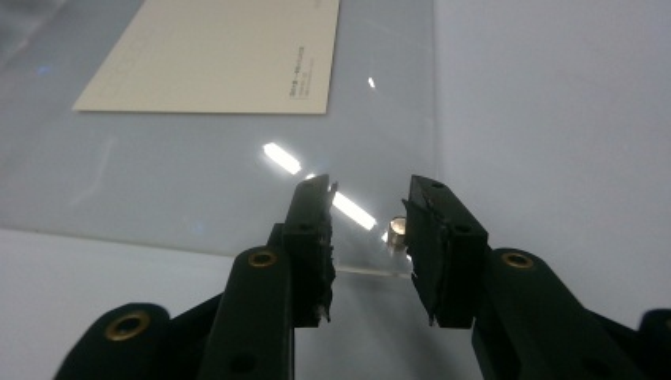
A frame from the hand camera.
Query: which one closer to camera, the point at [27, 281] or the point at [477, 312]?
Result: point at [477, 312]
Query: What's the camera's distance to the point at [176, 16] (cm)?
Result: 27
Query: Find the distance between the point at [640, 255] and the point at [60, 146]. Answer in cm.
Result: 30
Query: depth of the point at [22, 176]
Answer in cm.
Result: 19
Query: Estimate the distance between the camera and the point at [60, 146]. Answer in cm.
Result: 20
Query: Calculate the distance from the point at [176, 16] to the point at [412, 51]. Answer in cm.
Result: 18
